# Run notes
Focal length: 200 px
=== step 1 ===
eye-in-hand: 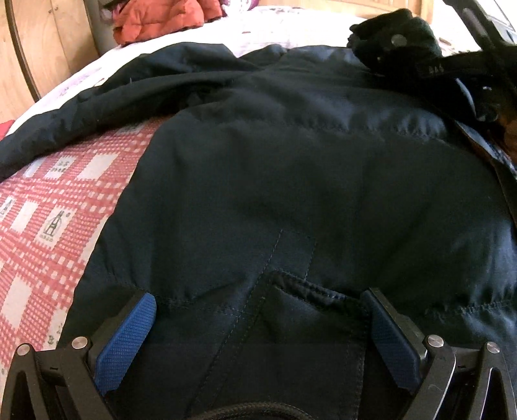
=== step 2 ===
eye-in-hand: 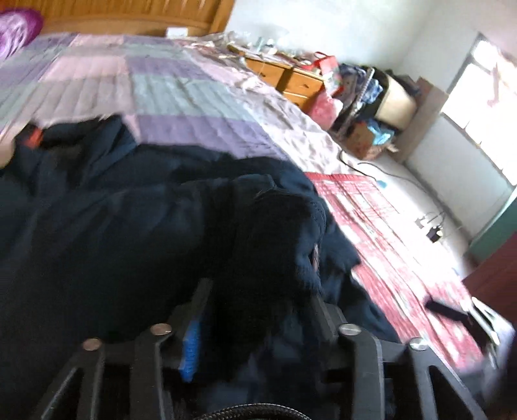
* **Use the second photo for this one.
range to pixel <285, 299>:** 10.1 cm
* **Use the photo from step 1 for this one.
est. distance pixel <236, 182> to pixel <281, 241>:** 5.1 cm
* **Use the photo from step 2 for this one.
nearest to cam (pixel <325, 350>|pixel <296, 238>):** pixel <325, 350>
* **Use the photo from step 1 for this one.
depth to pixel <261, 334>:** 9.8 cm
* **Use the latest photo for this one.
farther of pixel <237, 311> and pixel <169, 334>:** pixel <237, 311>
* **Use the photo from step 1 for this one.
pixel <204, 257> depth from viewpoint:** 11.8 cm
